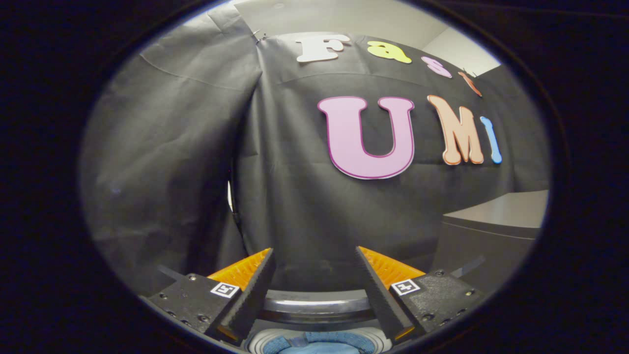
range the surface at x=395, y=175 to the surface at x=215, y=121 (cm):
49
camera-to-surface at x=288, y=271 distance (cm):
42
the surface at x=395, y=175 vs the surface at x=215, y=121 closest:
surface at x=215, y=121
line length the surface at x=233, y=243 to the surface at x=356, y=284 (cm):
40
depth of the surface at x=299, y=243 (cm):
42
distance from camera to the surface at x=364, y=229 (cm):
41
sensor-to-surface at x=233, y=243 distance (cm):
37
